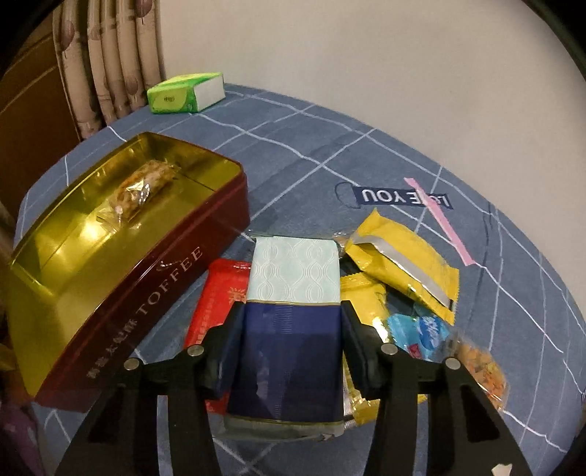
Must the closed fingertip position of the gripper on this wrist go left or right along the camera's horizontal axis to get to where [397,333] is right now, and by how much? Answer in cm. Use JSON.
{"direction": "right", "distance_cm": 6.3}

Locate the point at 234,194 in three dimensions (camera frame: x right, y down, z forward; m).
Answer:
(-0.040, -0.038, 0.151)

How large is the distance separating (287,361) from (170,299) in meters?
0.095

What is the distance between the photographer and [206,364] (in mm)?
69

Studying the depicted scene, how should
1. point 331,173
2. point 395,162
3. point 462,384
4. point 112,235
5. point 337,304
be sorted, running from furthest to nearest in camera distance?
1. point 395,162
2. point 331,173
3. point 112,235
4. point 337,304
5. point 462,384

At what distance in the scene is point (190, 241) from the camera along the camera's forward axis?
13.2 cm

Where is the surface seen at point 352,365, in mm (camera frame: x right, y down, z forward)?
(25, 47, 80)

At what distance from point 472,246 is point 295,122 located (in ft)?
0.982

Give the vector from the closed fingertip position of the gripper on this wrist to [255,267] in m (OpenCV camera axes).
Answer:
(-0.023, -0.026, 0.001)

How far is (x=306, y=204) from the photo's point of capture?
207 mm

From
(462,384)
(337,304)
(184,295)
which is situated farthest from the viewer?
(184,295)

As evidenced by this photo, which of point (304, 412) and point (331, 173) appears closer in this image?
point (304, 412)

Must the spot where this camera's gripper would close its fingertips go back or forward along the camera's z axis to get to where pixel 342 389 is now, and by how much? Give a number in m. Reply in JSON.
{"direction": "back", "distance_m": 0.040}

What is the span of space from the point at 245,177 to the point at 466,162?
0.333 meters

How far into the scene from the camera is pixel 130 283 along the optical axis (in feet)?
0.325

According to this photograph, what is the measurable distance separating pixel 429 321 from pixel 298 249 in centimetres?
9.7

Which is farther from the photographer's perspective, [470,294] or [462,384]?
[470,294]

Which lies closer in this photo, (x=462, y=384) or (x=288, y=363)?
(x=462, y=384)

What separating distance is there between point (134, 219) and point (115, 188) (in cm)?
7.3

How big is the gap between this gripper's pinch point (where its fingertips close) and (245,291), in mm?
35

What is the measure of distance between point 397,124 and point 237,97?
311 millimetres

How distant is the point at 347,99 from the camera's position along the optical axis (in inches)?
12.82

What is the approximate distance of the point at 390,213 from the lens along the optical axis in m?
0.209

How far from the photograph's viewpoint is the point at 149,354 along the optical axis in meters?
0.120

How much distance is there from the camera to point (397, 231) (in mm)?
170

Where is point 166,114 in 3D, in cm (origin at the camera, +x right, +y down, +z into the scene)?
(-24.6, -26.5, 33.6)

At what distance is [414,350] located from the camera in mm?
115
